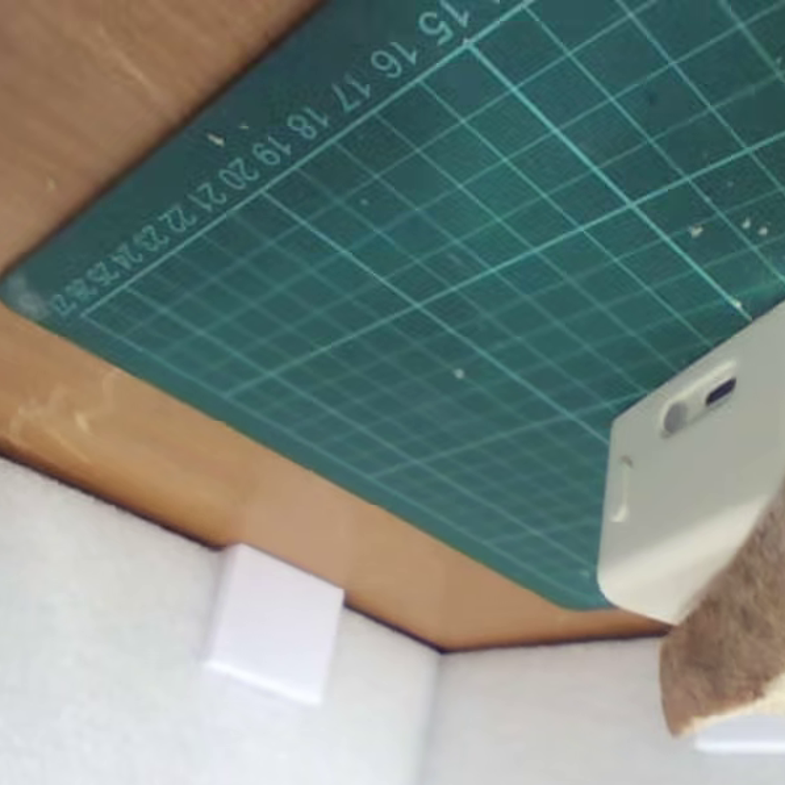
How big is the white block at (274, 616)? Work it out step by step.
Real size ≈ 6.6 cm
Endpoints: (259, 687), (286, 562)
Size in pixels = √((286 - 259)² + (687 - 562)²) = 128 px
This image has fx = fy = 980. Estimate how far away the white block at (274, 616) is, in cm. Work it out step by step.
Distance = focal length × real size / size in pixels = 980 × 6.6 / 128 = 50.5 cm
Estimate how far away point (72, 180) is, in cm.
27.4
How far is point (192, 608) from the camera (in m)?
0.499
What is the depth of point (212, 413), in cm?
37.6
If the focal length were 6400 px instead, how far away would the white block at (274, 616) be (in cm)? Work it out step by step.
Distance = focal length × real size / size in pixels = 6400 × 6.6 / 128 = 330.0 cm
